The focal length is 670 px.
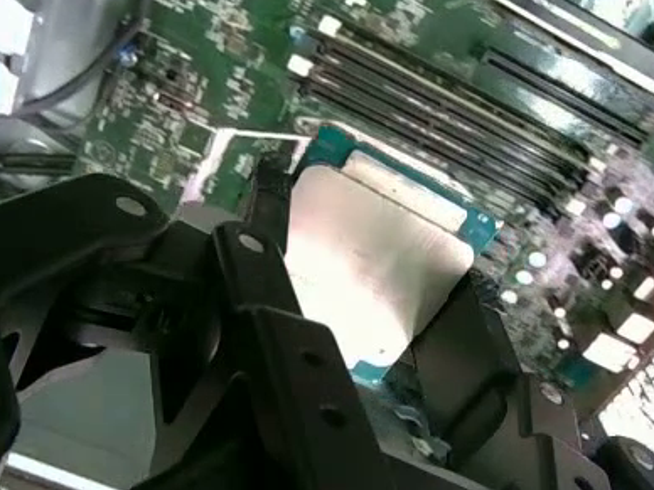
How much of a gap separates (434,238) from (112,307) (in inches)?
2.81

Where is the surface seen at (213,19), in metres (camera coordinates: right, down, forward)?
(-0.052, -0.102, 0.310)

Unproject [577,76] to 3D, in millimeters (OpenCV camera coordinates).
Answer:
(115, -77, 316)

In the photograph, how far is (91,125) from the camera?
0.335m

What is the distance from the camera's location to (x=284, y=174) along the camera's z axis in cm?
14.2

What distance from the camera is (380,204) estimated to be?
0.141m

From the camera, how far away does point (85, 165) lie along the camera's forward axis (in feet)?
1.127

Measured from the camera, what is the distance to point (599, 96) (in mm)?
320

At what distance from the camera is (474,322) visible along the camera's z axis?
0.139 metres

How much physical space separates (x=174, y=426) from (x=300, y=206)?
0.189ft

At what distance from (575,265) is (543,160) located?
2.58 inches

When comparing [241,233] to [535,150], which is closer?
[241,233]

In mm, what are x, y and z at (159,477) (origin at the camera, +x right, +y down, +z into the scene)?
(-18, 25, 68)

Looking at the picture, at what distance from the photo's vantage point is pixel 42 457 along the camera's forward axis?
0.239 metres

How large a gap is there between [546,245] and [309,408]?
0.305 m

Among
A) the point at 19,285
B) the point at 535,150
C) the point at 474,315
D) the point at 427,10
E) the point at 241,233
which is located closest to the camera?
the point at 19,285

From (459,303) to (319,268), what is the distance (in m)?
0.032

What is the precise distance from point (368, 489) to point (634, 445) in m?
0.066

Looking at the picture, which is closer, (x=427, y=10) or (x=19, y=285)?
(x=19, y=285)

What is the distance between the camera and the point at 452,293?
15.2 centimetres

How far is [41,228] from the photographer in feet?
0.295

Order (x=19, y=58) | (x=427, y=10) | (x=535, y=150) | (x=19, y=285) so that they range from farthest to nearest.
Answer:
(x=535, y=150) > (x=427, y=10) > (x=19, y=58) > (x=19, y=285)

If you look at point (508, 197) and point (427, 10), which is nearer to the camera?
point (427, 10)
